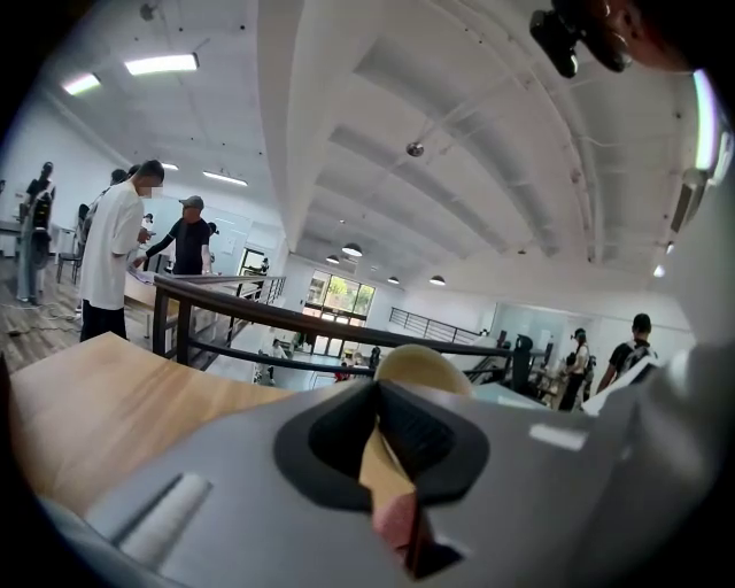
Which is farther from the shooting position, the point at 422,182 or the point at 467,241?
the point at 467,241

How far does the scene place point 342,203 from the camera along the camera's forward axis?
480.2 centimetres

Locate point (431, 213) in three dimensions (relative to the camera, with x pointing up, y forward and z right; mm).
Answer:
(2212, 4356, 1591)

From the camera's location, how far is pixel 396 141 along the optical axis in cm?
248.1

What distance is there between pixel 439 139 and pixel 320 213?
4470mm

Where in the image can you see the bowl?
(423,365)

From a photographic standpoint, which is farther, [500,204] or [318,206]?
[318,206]

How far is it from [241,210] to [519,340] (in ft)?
22.216

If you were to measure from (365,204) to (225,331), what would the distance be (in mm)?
4458

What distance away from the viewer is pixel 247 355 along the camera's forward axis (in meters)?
0.661

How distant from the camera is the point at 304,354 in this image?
7848 mm

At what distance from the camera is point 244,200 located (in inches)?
159.80

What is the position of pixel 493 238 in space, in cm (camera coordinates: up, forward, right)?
(168.0, 449.0, 362.1)

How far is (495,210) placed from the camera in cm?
337.7

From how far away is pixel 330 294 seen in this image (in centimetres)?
744.5

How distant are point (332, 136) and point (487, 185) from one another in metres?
3.126

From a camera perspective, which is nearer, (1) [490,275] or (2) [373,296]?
(1) [490,275]

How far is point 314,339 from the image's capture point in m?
7.996
